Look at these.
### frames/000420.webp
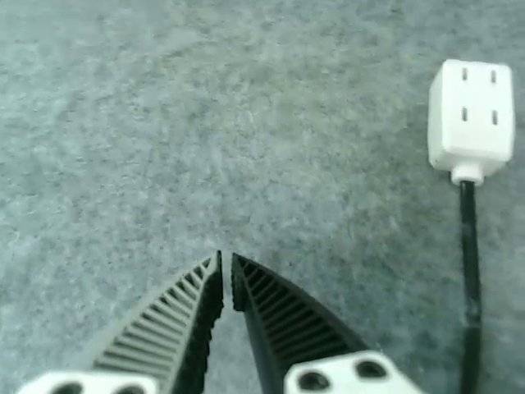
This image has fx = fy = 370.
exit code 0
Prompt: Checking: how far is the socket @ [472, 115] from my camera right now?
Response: Roughly 15.7 centimetres.

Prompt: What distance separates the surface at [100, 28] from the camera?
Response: Roughly 21.9 centimetres.

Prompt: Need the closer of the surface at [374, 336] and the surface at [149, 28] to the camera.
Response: The surface at [374, 336].

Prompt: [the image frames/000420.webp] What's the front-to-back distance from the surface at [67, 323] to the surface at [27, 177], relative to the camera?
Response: Roughly 2.6 centimetres.

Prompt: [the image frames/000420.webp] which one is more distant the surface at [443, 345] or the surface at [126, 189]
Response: The surface at [126, 189].

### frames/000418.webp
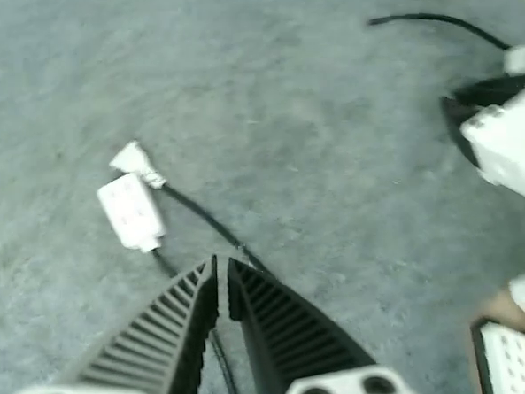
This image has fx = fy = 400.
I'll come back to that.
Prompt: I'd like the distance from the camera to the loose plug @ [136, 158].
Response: Roughly 30.9 centimetres.

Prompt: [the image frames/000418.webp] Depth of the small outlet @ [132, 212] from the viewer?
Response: Roughly 28.0 centimetres.

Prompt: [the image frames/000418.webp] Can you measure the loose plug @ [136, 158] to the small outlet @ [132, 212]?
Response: Roughly 5.0 centimetres.

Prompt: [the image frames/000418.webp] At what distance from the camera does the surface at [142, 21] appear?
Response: Roughly 33.3 centimetres.

